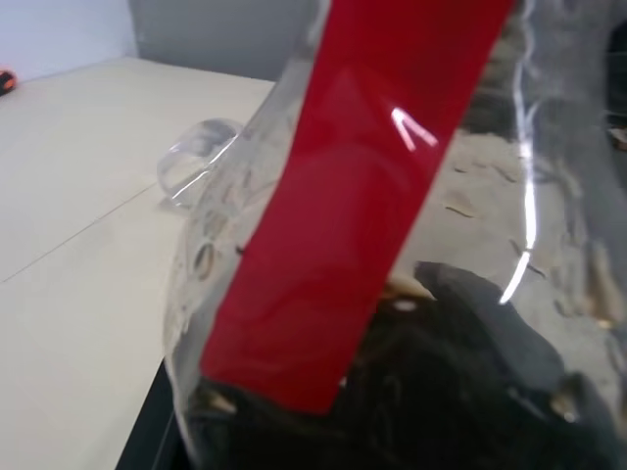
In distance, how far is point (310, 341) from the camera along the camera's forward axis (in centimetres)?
8.1

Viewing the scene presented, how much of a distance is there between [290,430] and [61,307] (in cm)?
25.2

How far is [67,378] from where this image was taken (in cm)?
22.0

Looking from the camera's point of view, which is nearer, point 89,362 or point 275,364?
point 275,364

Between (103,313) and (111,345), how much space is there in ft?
0.095

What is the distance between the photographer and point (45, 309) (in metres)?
0.257

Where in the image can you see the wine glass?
(190,162)

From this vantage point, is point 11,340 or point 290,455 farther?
point 11,340

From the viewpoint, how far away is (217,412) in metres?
0.077

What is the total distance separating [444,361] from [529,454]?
0.084 feet

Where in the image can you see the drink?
(431, 411)

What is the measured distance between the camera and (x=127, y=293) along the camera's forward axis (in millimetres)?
273

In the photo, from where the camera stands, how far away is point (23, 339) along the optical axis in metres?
0.239

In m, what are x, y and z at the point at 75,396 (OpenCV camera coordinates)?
(-0.133, 0.089, 0.212)

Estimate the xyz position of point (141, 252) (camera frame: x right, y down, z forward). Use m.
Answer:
(-0.138, 0.013, 0.309)

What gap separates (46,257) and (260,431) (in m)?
0.303

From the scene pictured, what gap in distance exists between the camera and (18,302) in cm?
26.1

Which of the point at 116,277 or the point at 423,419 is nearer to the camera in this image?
the point at 423,419

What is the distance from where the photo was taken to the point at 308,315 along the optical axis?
0.086m
